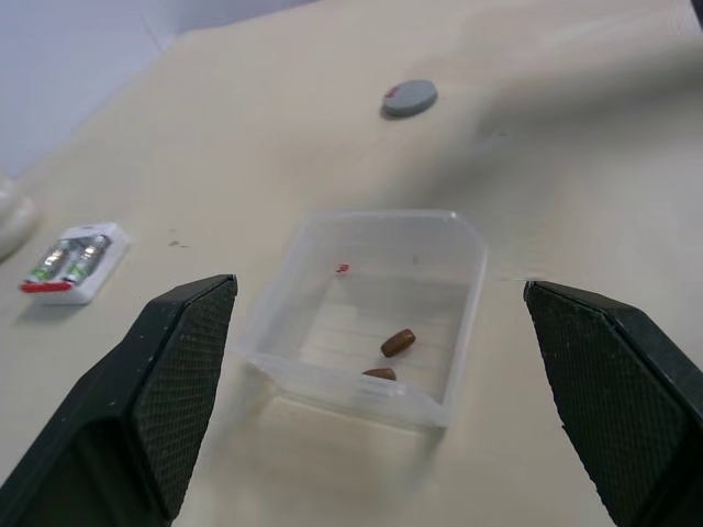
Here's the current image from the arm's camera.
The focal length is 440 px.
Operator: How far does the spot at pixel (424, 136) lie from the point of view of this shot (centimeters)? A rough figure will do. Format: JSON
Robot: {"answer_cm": 36}
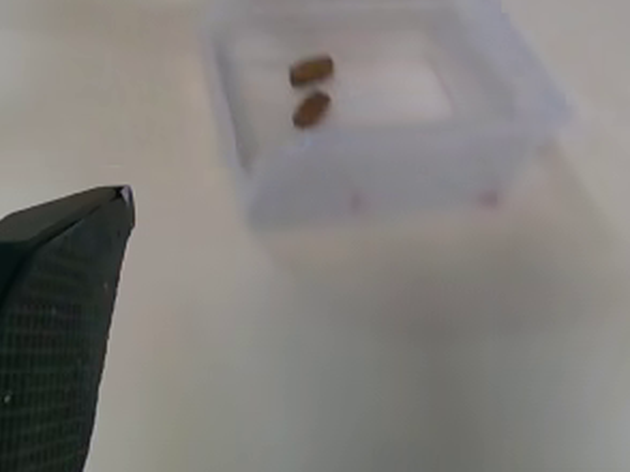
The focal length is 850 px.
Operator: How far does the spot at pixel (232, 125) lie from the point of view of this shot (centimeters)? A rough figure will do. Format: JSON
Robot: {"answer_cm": 28}
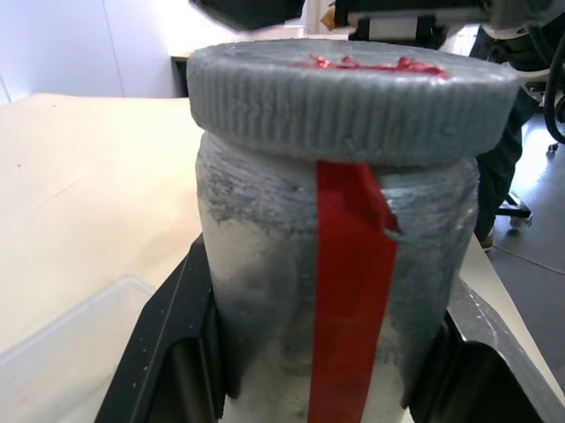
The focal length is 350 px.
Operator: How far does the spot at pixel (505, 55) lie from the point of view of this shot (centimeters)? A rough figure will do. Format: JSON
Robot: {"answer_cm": 28}
